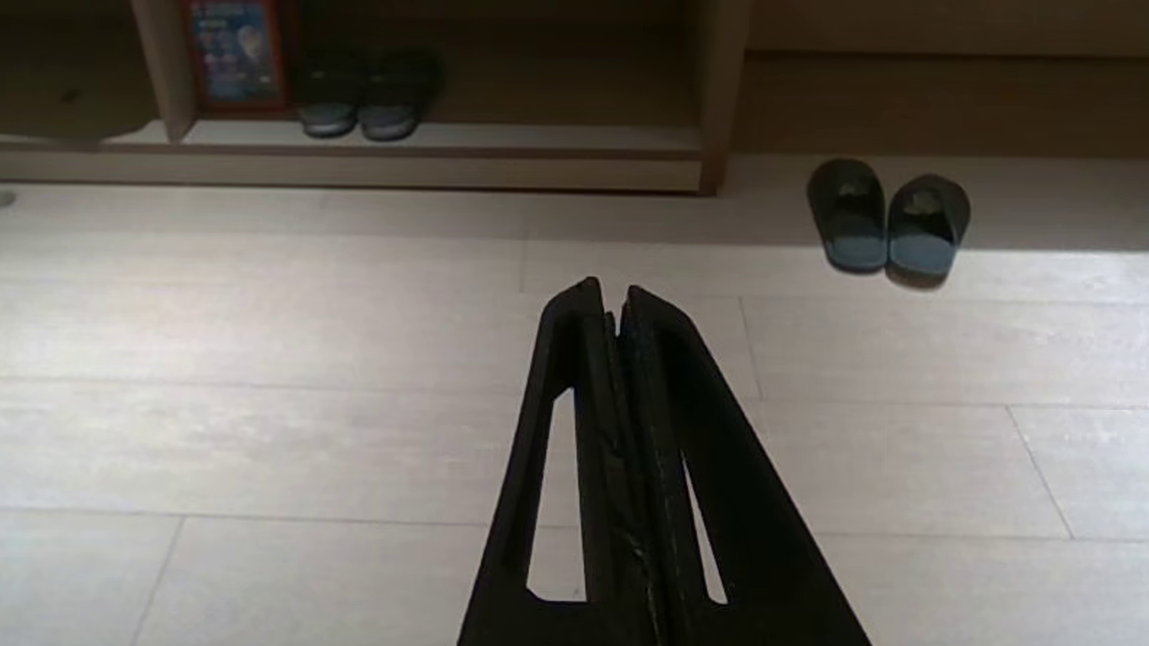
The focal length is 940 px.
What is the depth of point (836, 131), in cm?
157.8
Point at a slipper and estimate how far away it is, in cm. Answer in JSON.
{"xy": [844, 187], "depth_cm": 137.8}
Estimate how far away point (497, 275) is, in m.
1.266
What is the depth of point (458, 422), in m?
1.057
